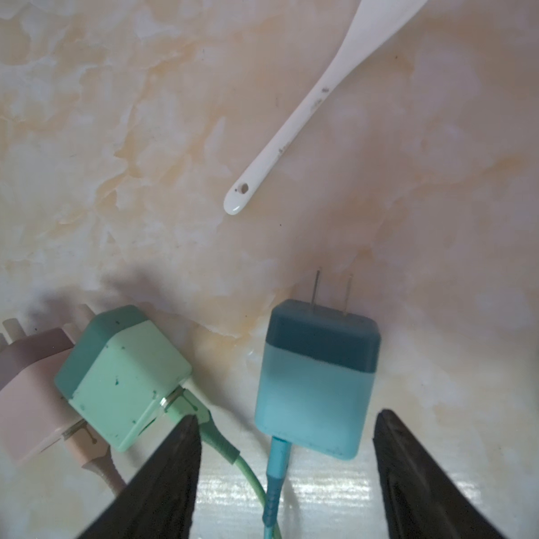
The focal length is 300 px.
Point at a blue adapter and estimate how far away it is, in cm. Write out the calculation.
Location: (321, 349)
Edges: (257, 398), (366, 414)
Size in the image = sqrt((366 - 257)^2 + (414 - 398)^2) = 110 px
Real size: about 4.0 cm
Depth = focal length * real size / size in the image = 300 * 4.0 / 110 = 10.9 cm
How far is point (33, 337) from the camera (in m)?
0.146
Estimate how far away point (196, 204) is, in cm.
14.6
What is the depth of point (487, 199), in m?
0.117
